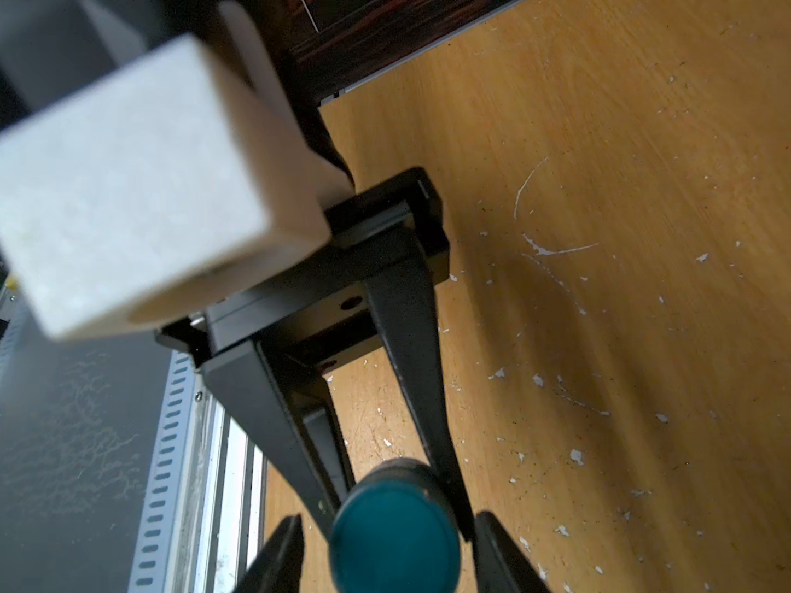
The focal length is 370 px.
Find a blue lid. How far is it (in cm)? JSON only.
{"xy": [395, 538], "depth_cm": 8.5}
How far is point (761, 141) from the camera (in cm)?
25.9
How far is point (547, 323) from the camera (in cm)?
26.6
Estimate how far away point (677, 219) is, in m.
0.259
